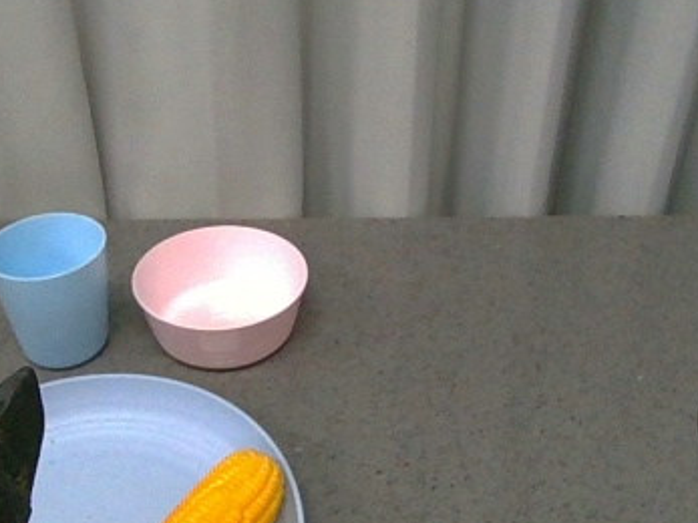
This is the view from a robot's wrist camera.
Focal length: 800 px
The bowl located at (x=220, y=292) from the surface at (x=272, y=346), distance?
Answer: 8.5 cm.
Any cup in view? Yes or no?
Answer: Yes.
